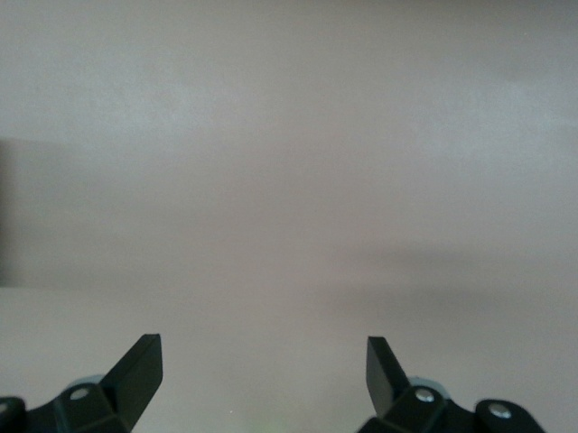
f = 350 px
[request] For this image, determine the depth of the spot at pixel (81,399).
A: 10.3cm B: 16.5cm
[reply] A
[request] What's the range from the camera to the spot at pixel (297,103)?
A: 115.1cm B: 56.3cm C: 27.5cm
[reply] B
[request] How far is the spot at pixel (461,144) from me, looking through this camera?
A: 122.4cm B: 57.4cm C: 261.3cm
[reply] B
